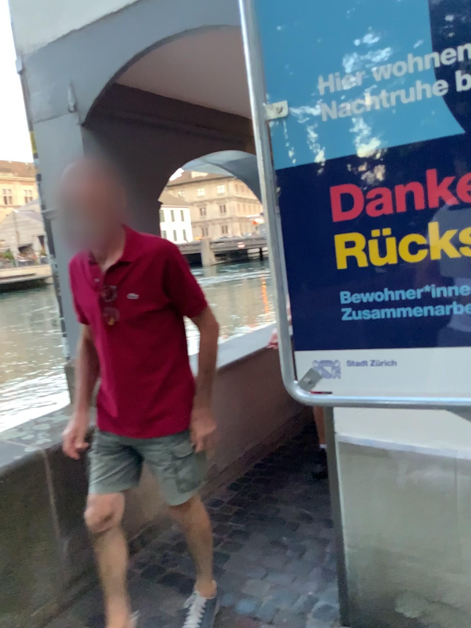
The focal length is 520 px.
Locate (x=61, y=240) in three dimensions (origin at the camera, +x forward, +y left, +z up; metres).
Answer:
(2.69, 0.90, 0.35)

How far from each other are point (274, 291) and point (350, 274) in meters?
0.17

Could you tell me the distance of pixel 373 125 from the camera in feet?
3.29

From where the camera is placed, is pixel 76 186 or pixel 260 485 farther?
pixel 260 485

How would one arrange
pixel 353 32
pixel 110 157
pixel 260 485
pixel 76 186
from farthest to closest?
pixel 260 485, pixel 110 157, pixel 76 186, pixel 353 32

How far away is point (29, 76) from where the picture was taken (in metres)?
2.51

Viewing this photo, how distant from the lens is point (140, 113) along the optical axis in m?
2.53

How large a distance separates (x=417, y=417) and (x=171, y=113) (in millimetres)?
1991

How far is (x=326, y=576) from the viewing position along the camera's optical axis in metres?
2.13

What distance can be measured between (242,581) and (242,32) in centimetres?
201

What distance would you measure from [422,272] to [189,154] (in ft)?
7.26

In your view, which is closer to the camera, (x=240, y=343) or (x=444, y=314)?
(x=444, y=314)

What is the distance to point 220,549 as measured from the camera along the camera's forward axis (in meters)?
2.38

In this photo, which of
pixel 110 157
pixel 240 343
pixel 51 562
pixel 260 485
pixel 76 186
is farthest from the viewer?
pixel 240 343

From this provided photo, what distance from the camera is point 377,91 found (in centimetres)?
98

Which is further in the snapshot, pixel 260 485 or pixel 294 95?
pixel 260 485

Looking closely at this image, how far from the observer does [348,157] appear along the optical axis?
1.03m

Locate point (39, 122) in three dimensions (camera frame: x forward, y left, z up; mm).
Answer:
(2502, 942, 891)

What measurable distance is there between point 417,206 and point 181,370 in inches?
38.8

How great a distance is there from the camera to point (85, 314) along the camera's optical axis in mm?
1862

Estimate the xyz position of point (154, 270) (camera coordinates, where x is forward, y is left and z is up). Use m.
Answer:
(1.64, 0.25, 0.12)

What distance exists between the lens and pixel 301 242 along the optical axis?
1100 mm

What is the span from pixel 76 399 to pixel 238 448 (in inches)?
58.2
